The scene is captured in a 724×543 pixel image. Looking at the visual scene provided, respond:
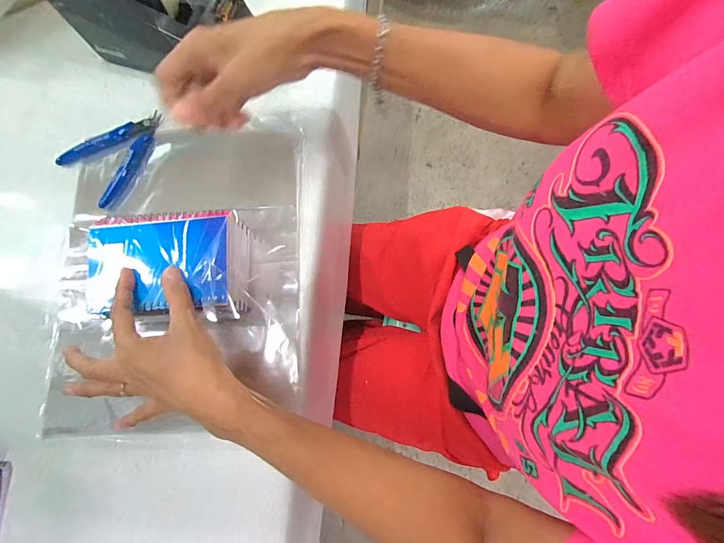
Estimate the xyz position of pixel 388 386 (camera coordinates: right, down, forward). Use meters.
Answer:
(0.039, 0.168, 0.552)

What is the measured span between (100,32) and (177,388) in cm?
39.0

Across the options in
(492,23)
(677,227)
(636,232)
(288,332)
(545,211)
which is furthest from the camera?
(492,23)

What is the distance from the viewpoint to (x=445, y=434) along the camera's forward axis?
1.665 ft

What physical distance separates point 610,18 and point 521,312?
18.2cm

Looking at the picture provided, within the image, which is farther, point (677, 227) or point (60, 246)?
point (60, 246)

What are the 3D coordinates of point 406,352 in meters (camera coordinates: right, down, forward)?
(0.066, 0.122, 0.565)

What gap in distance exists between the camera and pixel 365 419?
0.555m

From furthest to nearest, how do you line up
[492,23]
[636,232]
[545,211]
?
[492,23]
[545,211]
[636,232]

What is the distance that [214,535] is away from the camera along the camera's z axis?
0.334m

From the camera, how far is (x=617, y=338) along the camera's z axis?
8.06 inches

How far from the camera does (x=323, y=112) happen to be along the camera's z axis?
0.425 metres

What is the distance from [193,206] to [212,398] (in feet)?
0.841

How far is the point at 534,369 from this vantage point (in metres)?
0.243

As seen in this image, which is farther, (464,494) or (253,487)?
(253,487)

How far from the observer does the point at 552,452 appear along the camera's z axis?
226 mm

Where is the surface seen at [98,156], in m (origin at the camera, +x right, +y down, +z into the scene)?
(-0.299, -0.130, 0.428)

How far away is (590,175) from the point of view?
21.9 cm

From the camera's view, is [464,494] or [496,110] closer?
[464,494]

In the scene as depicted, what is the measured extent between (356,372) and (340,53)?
414mm

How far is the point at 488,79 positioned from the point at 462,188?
37.54 inches

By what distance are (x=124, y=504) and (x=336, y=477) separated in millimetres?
226

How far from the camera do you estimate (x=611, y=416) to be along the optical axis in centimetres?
19.5
